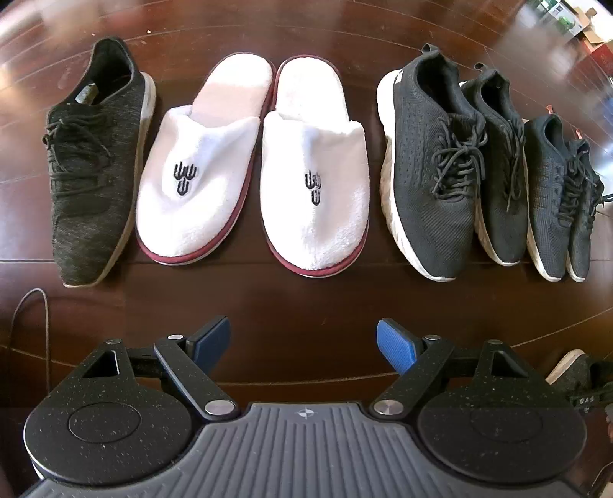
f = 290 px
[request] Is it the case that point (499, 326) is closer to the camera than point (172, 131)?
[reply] No.
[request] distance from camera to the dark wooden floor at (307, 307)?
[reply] 276mm.
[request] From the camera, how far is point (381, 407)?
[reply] 61mm.
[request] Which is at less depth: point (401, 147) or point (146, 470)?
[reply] Point (146, 470).
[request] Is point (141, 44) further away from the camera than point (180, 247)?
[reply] Yes.
